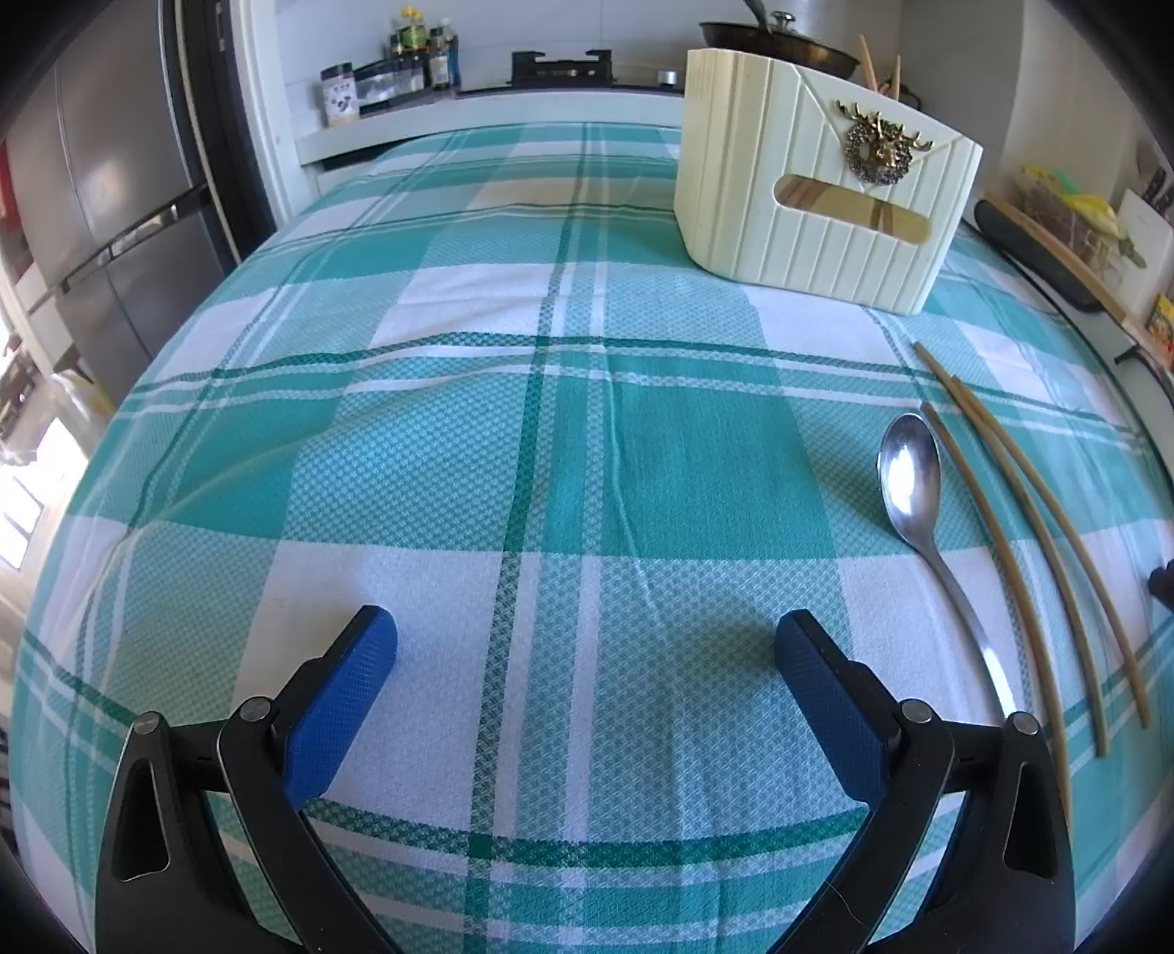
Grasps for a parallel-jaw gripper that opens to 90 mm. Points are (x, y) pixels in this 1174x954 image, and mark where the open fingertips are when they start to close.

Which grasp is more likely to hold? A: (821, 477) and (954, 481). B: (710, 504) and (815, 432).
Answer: A

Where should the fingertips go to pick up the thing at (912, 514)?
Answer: [[845, 491], [946, 488]]

